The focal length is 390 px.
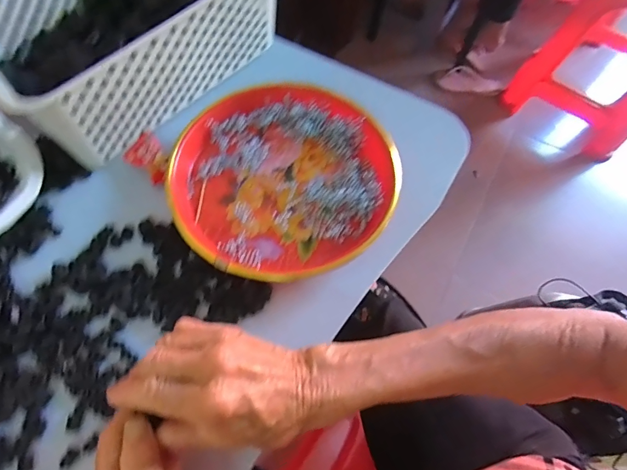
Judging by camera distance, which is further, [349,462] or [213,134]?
[349,462]

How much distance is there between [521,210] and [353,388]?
129.9cm

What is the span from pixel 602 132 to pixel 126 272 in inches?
60.72

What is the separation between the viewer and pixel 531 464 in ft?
1.286

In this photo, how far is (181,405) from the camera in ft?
0.745

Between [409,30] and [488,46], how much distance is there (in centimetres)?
32.1

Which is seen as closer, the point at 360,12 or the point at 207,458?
the point at 207,458

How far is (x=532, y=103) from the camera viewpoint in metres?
1.376

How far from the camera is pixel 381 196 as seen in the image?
373 mm

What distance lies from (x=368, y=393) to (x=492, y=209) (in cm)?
123.6

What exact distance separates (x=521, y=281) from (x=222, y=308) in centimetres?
124.6

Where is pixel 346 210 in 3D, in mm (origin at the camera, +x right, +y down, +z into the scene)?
(31, -24, 380)

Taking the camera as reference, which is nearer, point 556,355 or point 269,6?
point 556,355

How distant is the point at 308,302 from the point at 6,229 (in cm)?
29.3

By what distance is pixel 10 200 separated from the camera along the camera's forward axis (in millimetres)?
347

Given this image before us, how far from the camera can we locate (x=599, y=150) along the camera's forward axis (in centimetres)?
138.3

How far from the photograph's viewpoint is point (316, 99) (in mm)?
418

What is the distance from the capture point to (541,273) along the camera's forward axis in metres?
1.346

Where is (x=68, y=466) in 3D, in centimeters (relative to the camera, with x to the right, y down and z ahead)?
(-18.5, 17.5, 27.7)

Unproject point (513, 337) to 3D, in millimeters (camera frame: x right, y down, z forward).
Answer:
(142, 73, 290)

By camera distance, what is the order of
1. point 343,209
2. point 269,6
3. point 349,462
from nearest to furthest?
point 343,209 → point 269,6 → point 349,462

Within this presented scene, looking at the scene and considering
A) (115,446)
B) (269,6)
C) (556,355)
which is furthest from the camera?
(269,6)

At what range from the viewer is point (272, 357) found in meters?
0.266
